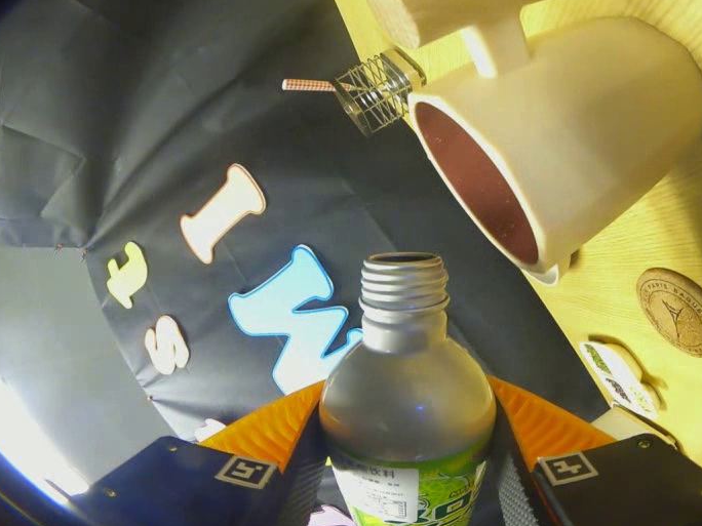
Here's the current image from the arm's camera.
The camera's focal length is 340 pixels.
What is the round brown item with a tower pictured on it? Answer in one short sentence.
It looks like a cork coaster with the Eiffel Tower on it.

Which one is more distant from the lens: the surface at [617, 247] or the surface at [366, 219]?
The surface at [366, 219]

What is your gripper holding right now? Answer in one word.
Bottle

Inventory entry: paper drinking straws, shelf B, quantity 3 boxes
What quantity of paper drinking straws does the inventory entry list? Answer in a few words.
3 boxes

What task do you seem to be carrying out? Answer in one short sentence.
I seem to be moving an open container towards a large mug, perhaps to pour into it.

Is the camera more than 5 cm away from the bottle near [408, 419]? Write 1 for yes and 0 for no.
1

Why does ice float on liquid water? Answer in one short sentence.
Ice floats because it is less dense than liquid water.

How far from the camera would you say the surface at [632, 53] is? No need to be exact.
About 6 cm

